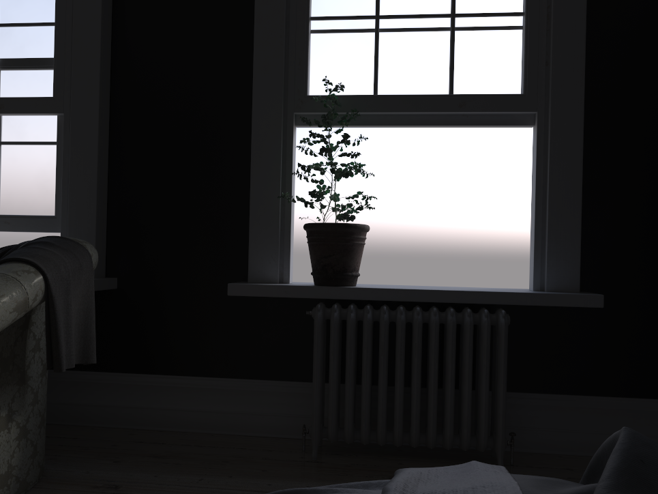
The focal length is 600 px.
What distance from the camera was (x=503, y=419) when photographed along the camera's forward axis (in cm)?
307

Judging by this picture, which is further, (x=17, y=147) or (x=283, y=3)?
(x=17, y=147)

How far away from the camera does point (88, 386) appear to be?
12.1 feet

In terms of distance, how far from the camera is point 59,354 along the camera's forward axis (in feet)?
7.78

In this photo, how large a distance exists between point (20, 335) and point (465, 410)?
2.13 meters

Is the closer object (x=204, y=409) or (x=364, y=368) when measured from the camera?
(x=364, y=368)

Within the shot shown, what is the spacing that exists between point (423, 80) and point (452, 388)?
1.71m

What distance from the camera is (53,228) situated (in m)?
3.71

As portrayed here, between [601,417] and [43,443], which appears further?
[601,417]

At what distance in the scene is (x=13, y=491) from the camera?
2511 mm

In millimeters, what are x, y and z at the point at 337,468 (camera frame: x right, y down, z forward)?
(41, 1122, 3048)

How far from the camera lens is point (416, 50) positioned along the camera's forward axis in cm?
346

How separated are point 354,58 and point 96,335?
229 centimetres

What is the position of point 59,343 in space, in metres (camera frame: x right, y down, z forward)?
(-1.06, 0.38, 2.37)

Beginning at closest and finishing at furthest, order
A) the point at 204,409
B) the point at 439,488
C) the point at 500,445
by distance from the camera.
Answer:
1. the point at 439,488
2. the point at 500,445
3. the point at 204,409

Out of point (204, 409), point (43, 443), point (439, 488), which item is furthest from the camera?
point (204, 409)

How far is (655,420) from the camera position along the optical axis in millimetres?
3335

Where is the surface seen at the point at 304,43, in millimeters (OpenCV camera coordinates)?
(-142, -1174, 3509)

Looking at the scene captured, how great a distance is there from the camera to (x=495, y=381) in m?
3.19

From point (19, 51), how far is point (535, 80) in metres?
3.08

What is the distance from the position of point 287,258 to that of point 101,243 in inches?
45.5

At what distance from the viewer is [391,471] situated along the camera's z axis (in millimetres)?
3019

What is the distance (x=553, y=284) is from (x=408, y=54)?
152cm
